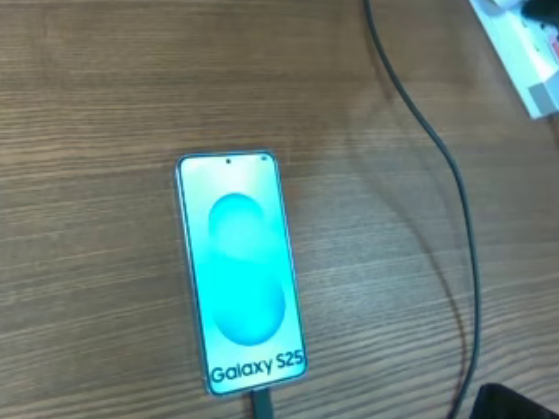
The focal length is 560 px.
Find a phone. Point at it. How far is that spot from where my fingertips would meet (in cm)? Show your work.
Where the fingertips would meet: at (193, 414), depth: about 9.5 cm
Phone: at (230, 192), depth: about 35.0 cm
Forward = object depth - fingertip depth = 35.0 - 9.5 = 25.5 cm
Right of the fingertips: about 2.0 cm
Down from the fingertips: about -4.9 cm
Total distance = sqrt(forward^2 + right^2 + down^2) = sqrt(25.5^2 + 2.0^2 + (-4.9)^2) = 26.0 cm
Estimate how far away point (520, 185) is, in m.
0.470
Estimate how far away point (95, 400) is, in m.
0.307
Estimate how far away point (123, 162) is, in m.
0.334
